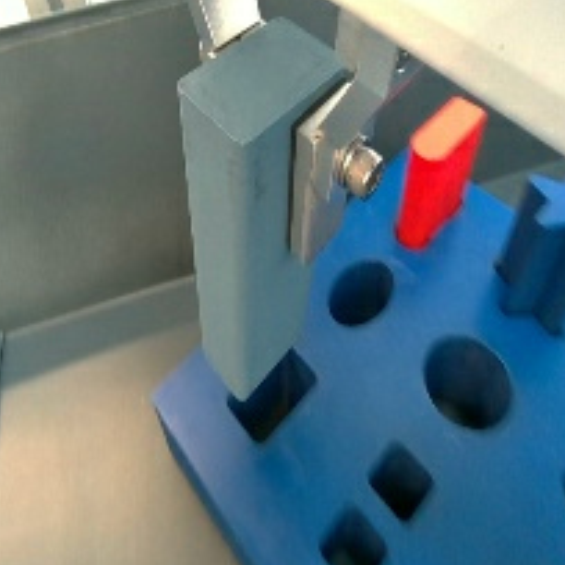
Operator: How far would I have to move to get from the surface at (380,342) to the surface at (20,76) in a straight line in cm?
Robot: 24.3 centimetres
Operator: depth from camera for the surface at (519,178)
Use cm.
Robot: 38.0 centimetres
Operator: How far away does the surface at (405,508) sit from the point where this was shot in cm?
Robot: 22.7 centimetres
